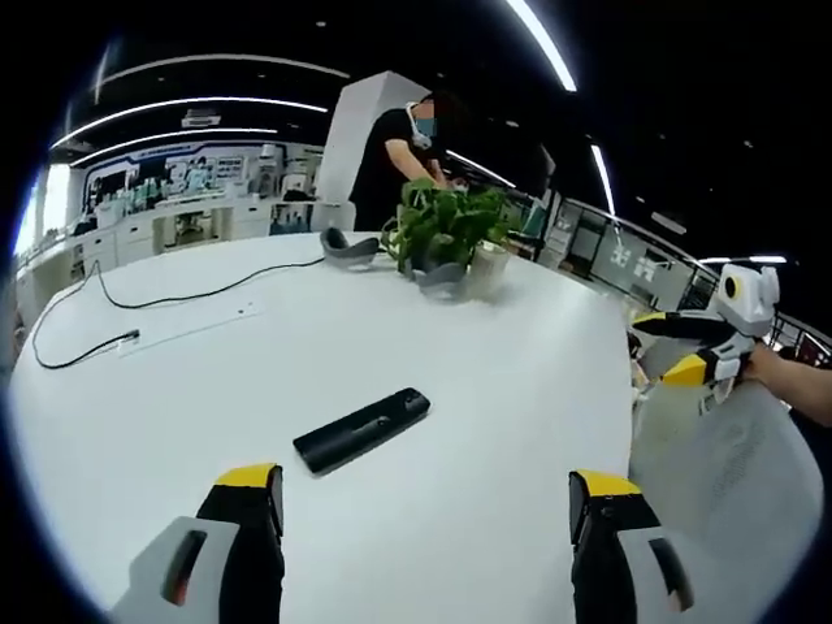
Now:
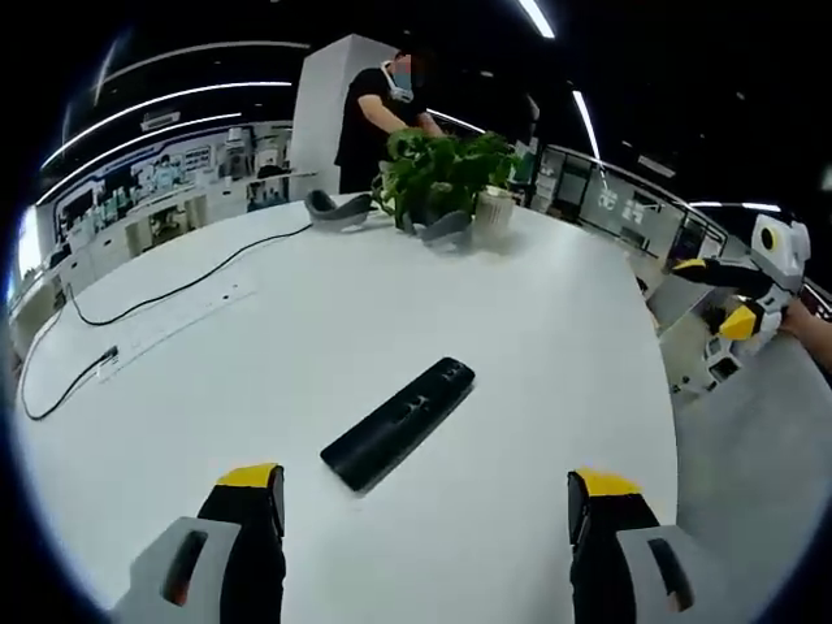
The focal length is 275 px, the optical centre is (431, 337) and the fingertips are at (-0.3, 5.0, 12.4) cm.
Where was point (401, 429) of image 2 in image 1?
[358, 435]
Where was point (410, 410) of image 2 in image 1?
[369, 422]
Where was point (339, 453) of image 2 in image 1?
[308, 443]
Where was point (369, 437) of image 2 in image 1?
[333, 436]
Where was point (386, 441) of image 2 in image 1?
[345, 442]
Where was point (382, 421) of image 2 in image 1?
[345, 427]
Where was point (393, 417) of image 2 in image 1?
[354, 425]
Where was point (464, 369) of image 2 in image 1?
[422, 399]
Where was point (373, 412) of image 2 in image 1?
[341, 419]
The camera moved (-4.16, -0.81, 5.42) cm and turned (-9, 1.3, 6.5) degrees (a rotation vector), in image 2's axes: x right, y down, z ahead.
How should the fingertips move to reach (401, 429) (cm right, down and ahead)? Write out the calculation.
Same point in image 1: (358, 435)
Lens distortion: too large to triangulate
Depth by eye ≈ 19.4 cm
Right of the camera ≈ -2.2 cm
Down from the camera ≈ 6.8 cm
From the fingertips = (right, down, depth) - fingertips = (-2.2, 6.8, 19.4) - (-0.3, 5.0, 12.4) = (-1.9, 1.8, 7.0) cm
If I closed now, would that point be between the fingertips? no
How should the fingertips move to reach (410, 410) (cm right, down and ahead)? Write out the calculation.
Same point in image 1: (369, 422)
Lens distortion: small
With the camera's turn undone = (369, 422) rotated by (9, -1.3, -6.5) degrees = (372, 383)
Disparity in x = 372 - 410 = -38 px
Pixels from centre = 372 - 431 = -59 px
Depth = (focal length × move right - pixels from centre × move ahead) / disparity = (275 × (-4.16) - (-59) × 5.42) / (-38) = (-1144 - (-319.78)) / (-38) = -824.22 / (-38) = 21.7 cm
Right of the camera ≈ -1.7 cm
Down from the camera ≈ 5.9 cm
From the fingertips = (right, down, depth) - fingertips = (-1.7, 5.9, 21.7) - (-0.3, 5.0, 12.4) = (-1.4, 0.9, 9.3) cm
If I closed now, would that point be between the fingertips? no
